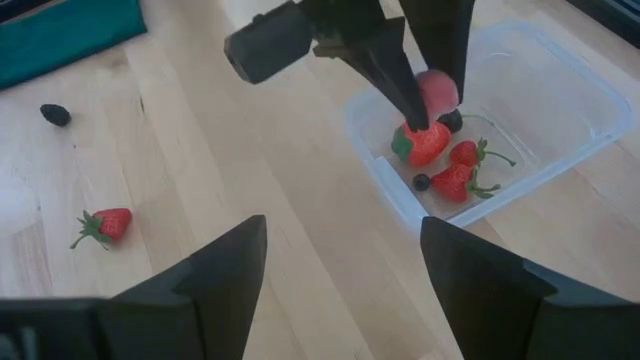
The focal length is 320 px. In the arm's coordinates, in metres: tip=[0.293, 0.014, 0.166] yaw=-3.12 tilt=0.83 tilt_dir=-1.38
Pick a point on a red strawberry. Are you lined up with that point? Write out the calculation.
Red strawberry: pixel (105, 225)
Spot straight below the gripper: (371, 296)
Offset right in the image ≈ -0.245 m
Offset up in the image ≈ 0.062 m
Image right, in the arm's axes = (cos(yaw), sin(yaw)) = (cos(-3.12), sin(-3.12)) = (-1.000, -0.022)
Image up, in the arm's axes = (-sin(yaw), cos(yaw)) = (0.022, -1.000)
Move = offset right × image right + offset up × image up = -0.245 × (-1.000, -0.022) + 0.062 × (0.022, -1.000) = (0.246, -0.057) m
Target = tip + move = (0.293, 0.014) + (0.246, -0.057) = (0.539, -0.043) m
Length of the move = √(0.246² + (-0.057)²) = 0.253 m
Lined up (within 0.02 m)? 0.253 ≥ 0.02, so no
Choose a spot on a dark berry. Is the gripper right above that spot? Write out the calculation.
Dark berry: pixel (56, 114)
Spot straight below the gripper: (371, 296)
Offset right in the image ≈ -0.356 m
Offset up in the image ≈ 0.204 m
Image right, in the arm's axes = (cos(yaw), sin(yaw)) = (cos(-3.12), sin(-3.12)) = (-1.000, -0.022)
Image up, in the arm's axes = (-sin(yaw), cos(yaw)) = (0.022, -1.000)
Move = offset right × image right + offset up × image up = -0.356 × (-1.000, -0.022) + 0.204 × (0.022, -1.000) = (0.360, -0.196) m
Target = tip + move = (0.293, 0.014) + (0.360, -0.196) = (0.653, -0.182) m
Length of the move = √(0.360² + (-0.196)²) = 0.410 m
Lined up (within 0.02 m)? 0.410 ≥ 0.02, so no
